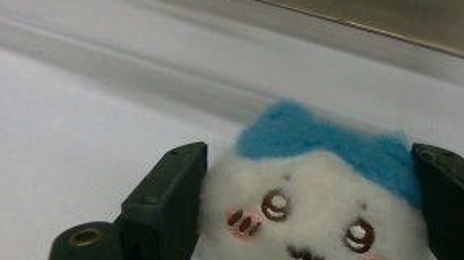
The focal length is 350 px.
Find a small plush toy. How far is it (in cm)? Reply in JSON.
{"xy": [312, 225], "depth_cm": 7.0}
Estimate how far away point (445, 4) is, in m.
0.080
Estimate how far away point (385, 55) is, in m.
0.135
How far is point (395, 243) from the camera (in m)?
0.073
